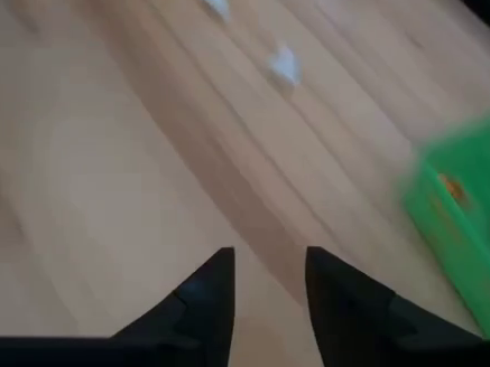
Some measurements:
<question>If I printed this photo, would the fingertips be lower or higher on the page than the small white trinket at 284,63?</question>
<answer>Lower.</answer>
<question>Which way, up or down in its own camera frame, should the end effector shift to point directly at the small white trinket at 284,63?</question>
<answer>Up.</answer>
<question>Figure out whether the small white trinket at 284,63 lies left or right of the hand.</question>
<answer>Right.</answer>
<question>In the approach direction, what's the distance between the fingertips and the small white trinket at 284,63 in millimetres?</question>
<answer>199 mm.</answer>
